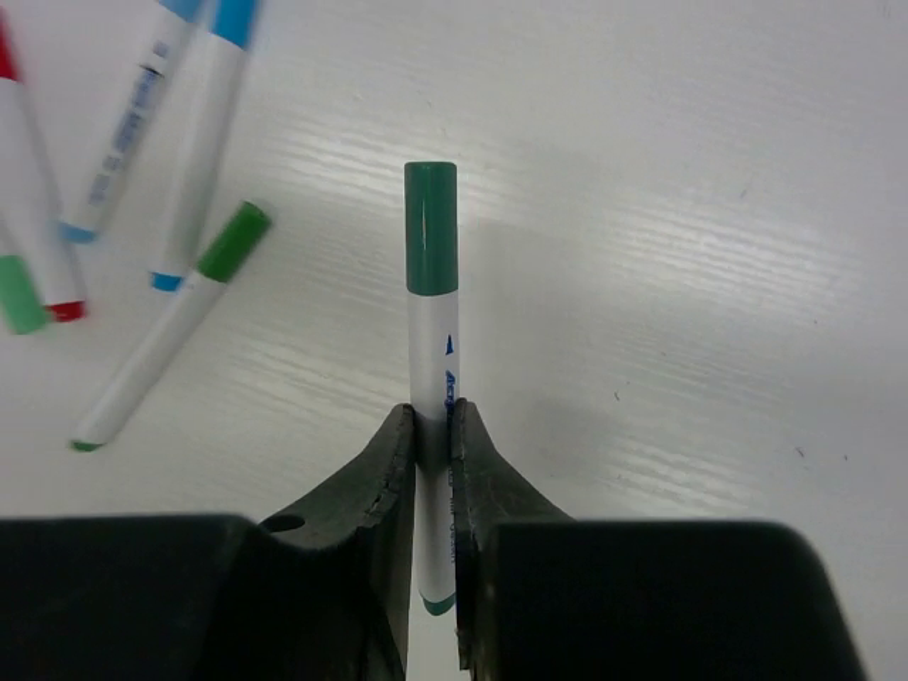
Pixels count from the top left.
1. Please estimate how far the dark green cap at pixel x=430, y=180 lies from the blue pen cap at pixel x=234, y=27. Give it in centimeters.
12.4
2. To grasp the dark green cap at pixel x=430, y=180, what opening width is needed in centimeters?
1.2
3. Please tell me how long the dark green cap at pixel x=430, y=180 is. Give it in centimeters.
3.0
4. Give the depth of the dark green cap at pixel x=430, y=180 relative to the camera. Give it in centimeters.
12.7
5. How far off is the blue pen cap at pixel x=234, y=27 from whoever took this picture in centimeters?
19.5
